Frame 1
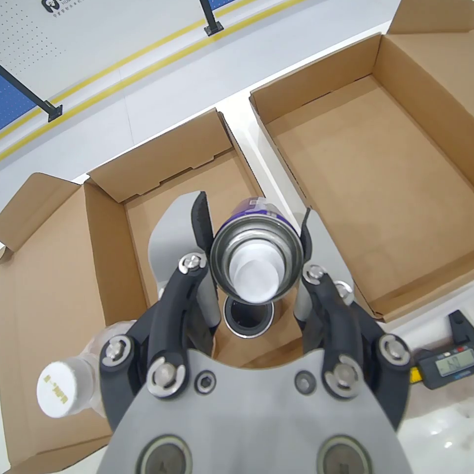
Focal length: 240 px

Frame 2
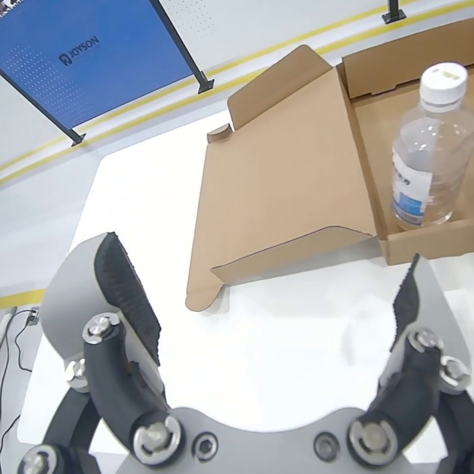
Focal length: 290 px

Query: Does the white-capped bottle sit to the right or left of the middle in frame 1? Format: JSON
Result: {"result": "left"}
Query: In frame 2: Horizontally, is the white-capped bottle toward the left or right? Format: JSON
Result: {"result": "right"}
